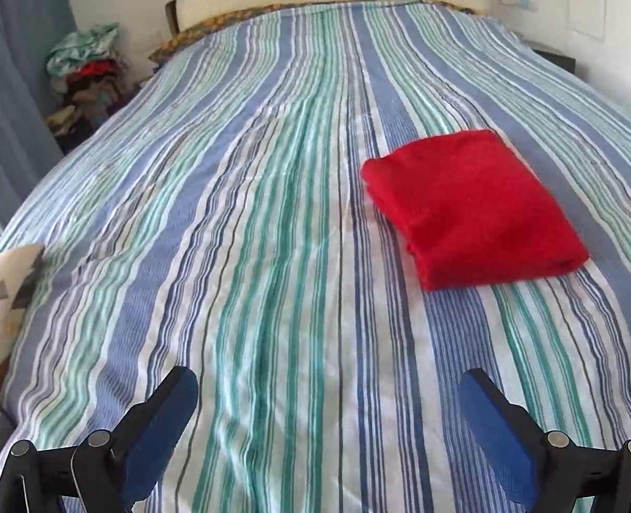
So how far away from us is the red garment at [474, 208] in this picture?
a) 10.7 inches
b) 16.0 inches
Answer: a) 10.7 inches
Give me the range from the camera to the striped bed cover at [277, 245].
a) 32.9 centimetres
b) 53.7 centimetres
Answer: a) 32.9 centimetres
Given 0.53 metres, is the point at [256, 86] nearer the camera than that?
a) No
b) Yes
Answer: a) No
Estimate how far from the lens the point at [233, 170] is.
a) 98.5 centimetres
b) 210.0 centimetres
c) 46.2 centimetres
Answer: c) 46.2 centimetres
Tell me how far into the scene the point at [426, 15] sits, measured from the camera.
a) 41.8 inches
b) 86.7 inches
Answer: a) 41.8 inches
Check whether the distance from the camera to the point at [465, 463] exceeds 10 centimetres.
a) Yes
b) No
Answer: a) Yes
